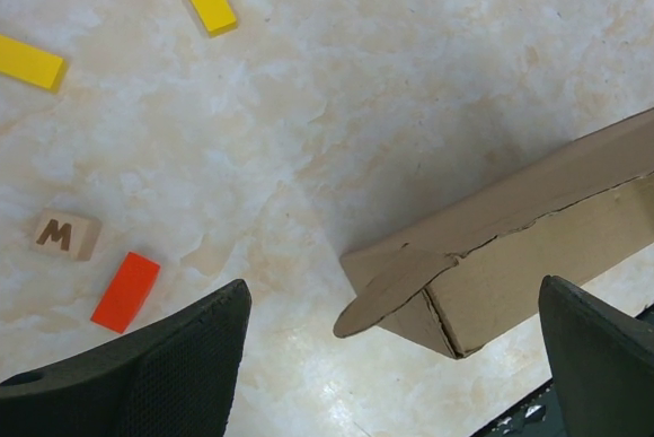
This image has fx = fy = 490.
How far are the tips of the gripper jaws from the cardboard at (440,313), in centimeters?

8.8 centimeters.

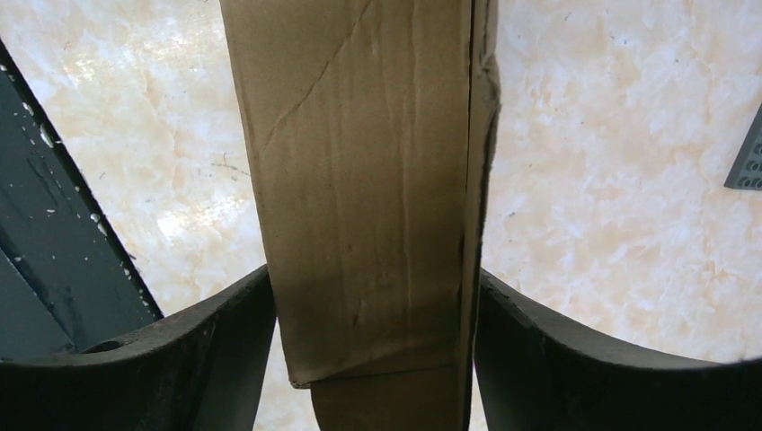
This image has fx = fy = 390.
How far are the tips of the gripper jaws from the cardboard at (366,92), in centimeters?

7.6 centimeters.

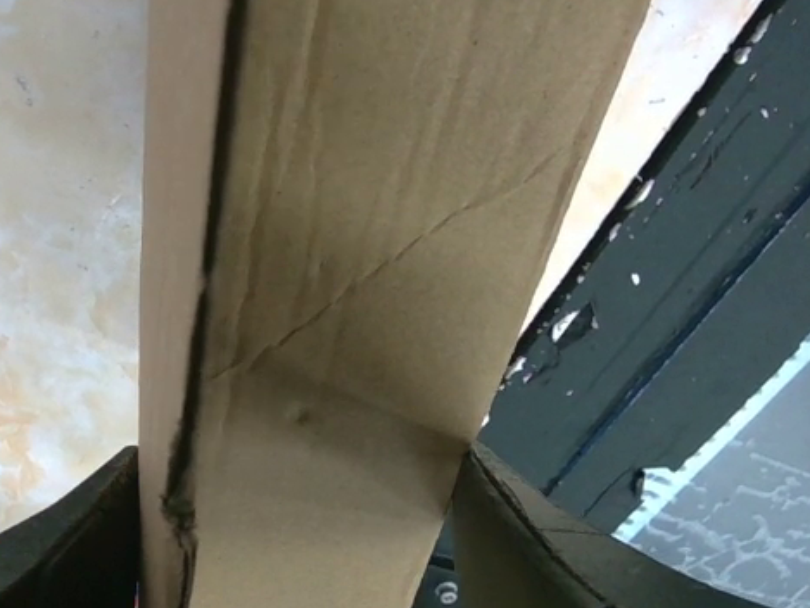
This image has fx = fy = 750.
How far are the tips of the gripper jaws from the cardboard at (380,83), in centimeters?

7.7 centimeters.

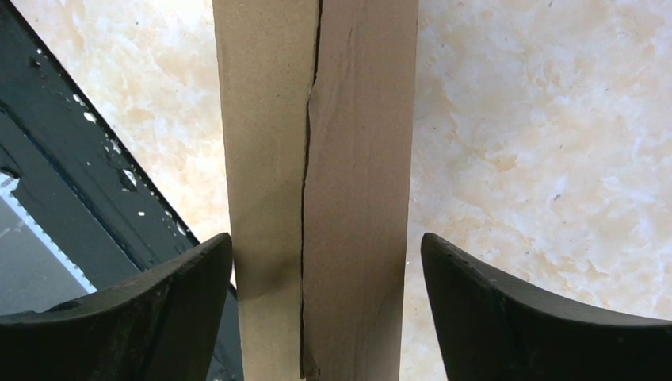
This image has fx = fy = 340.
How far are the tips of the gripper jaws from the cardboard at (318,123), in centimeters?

6.1 centimeters.

